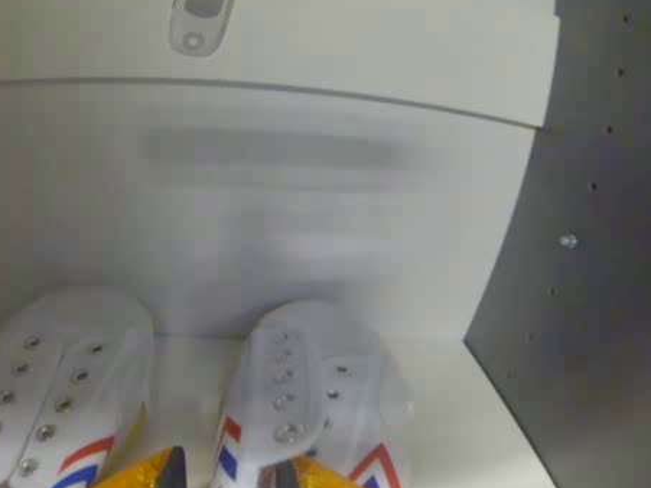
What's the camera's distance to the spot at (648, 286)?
15.3 centimeters

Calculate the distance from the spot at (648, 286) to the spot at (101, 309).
24.4 centimeters

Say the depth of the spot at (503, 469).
18.5 centimeters

